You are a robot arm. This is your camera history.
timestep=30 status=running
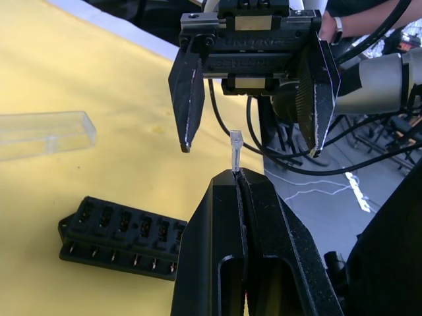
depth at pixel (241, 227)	0.062 m.
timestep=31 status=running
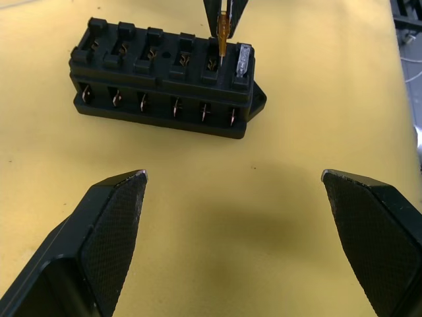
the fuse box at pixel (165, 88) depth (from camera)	0.124 m.
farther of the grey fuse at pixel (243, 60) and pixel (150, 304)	The grey fuse at pixel (243, 60).
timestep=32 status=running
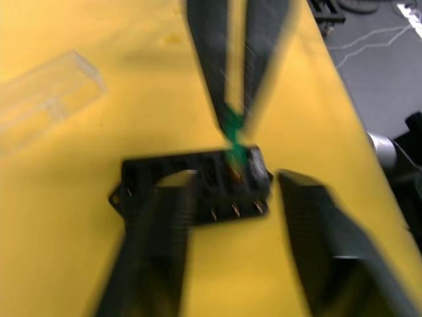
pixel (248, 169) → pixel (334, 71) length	0.178 m.
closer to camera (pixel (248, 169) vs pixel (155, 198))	Pixel (155, 198).
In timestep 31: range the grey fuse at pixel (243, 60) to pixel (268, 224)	0.078 m.
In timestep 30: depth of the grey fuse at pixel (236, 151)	0.110 m.
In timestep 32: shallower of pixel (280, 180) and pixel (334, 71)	Pixel (280, 180).
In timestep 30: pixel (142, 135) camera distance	0.327 m.
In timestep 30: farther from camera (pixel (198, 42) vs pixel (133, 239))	Pixel (133, 239).
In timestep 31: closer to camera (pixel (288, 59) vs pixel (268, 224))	Pixel (268, 224).
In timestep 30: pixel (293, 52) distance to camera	0.147 m.
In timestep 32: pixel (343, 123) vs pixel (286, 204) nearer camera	Pixel (286, 204).
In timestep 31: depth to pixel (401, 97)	0.174 m.
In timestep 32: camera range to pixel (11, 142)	0.187 m.
